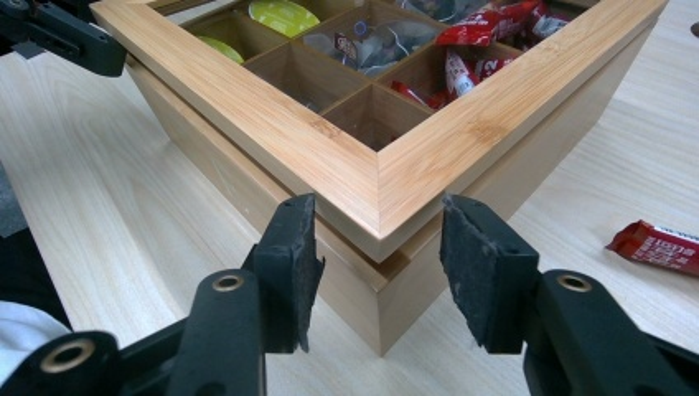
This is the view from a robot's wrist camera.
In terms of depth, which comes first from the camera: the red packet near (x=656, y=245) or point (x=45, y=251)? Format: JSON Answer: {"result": "red packet near (x=656, y=245)"}
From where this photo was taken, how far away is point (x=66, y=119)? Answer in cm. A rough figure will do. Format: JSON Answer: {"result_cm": 31}
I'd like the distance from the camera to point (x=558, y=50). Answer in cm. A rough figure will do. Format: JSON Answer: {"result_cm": 15}
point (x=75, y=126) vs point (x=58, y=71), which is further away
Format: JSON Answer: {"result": "point (x=58, y=71)"}
